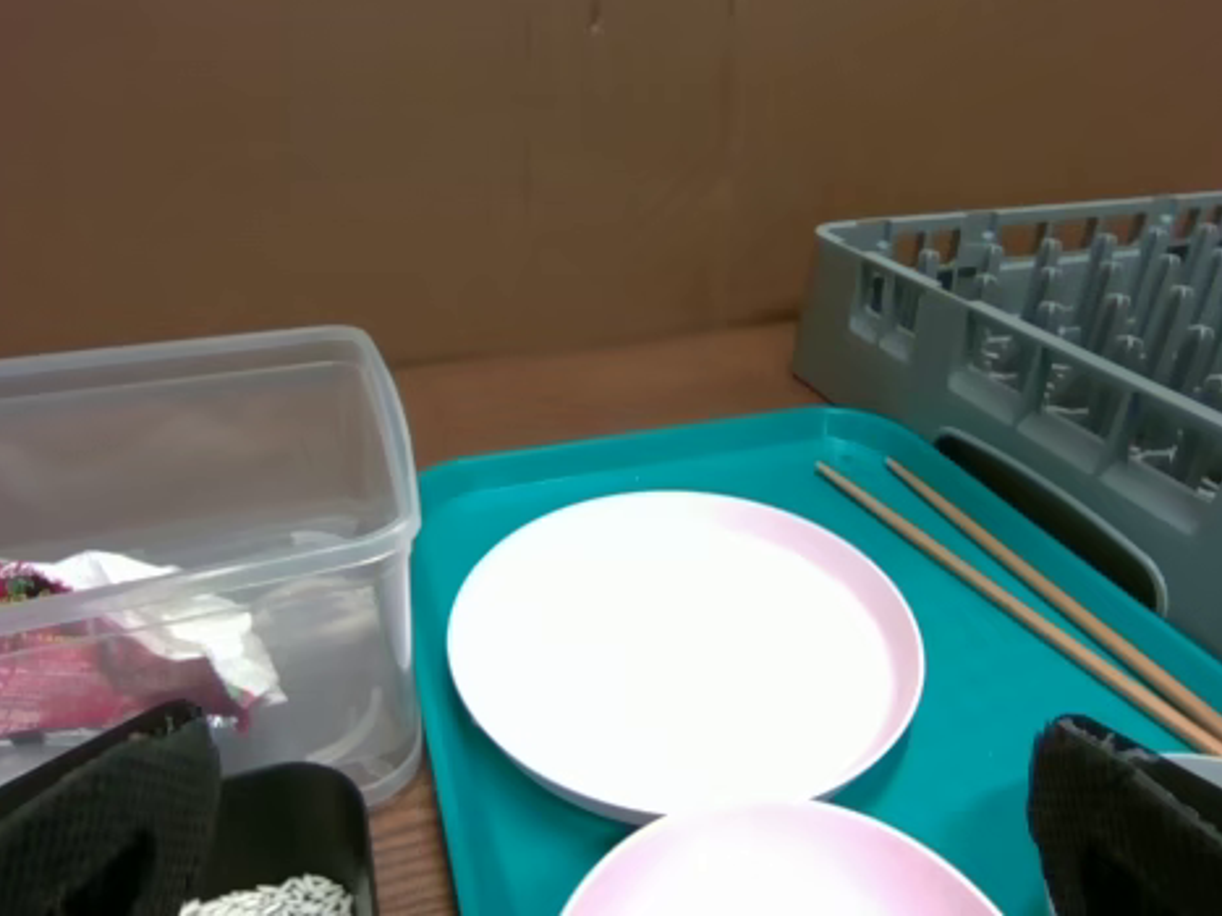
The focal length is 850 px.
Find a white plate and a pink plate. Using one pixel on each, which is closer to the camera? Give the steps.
White plate: pixel (679, 639), depth ~ 35.8 cm
Pink plate: pixel (770, 862), depth ~ 23.4 cm
Comparison: 23.4 < 35.8
Closer: pink plate
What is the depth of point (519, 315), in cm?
62.0
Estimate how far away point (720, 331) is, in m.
0.683
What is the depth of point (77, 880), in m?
0.072
